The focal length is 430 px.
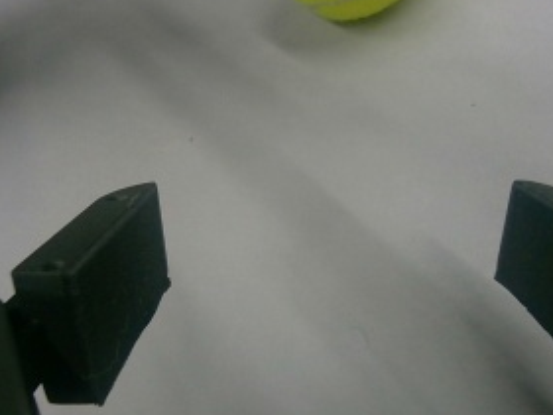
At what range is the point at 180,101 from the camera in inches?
7.87

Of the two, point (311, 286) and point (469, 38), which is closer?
point (311, 286)

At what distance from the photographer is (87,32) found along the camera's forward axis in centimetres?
25.7

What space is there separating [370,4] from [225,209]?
0.302ft

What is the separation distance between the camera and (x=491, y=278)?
0.118 meters

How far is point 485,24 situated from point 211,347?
6.13 inches

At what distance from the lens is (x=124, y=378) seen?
144mm

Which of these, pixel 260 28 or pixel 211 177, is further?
pixel 260 28

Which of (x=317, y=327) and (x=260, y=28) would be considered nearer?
(x=317, y=327)

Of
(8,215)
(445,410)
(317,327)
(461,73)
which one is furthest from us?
(8,215)

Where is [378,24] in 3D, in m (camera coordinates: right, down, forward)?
(0.044, -0.078, 0.180)

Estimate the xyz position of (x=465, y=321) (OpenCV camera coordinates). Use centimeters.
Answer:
(5.2, 3.2, 11.5)

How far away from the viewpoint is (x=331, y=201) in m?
0.148

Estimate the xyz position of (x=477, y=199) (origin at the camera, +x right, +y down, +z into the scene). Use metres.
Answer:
(0.063, -0.002, 0.130)

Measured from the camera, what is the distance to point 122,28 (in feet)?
0.806

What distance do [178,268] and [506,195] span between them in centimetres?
11.3

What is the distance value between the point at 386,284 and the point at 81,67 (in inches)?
8.10

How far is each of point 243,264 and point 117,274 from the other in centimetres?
7.0

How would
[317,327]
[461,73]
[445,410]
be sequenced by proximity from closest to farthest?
[445,410] < [317,327] < [461,73]

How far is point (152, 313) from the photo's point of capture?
96mm

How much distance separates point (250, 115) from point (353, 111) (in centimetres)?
4.4

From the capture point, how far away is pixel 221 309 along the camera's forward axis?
0.143 m

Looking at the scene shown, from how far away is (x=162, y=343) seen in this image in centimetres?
14.5
